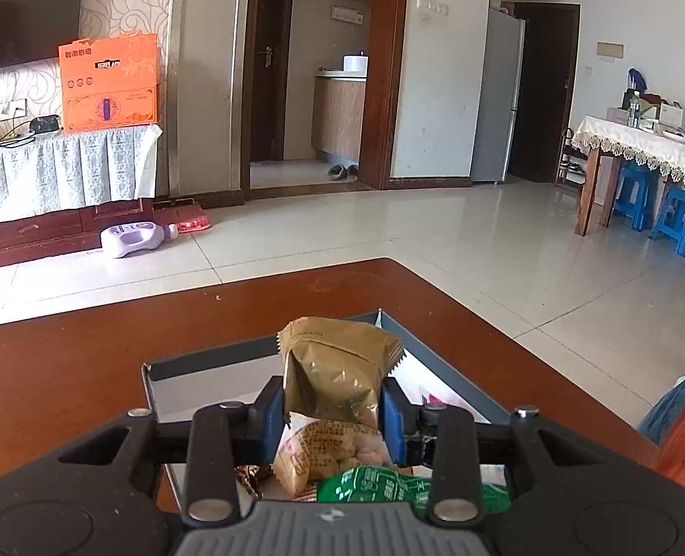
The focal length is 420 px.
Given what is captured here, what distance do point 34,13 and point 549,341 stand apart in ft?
8.276

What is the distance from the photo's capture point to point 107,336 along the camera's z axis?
29.9 centimetres

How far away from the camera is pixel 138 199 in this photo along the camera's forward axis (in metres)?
1.570

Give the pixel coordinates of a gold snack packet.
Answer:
[338, 372]

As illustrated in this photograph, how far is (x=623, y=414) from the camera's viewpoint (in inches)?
35.32

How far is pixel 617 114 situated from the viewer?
310.3 centimetres

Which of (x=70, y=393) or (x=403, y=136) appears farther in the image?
(x=403, y=136)

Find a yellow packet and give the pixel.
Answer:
(329, 450)

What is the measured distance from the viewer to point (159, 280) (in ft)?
4.458

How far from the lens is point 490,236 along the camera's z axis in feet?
6.899

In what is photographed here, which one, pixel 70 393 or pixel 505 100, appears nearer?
pixel 70 393

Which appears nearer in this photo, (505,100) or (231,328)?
(231,328)

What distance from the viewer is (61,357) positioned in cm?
26.5

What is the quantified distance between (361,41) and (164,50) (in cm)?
239.3

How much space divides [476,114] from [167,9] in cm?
234.2

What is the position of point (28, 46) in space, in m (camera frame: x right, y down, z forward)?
(-1.434, -1.084, 1.264)

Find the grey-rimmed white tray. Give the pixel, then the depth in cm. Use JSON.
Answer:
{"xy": [202, 372], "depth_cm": 22.8}

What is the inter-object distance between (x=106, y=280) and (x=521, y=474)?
1533mm

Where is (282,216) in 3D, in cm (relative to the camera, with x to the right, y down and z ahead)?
(-30.5, -31.1, 207.7)

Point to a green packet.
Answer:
[380,489]

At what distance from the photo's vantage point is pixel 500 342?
337 millimetres
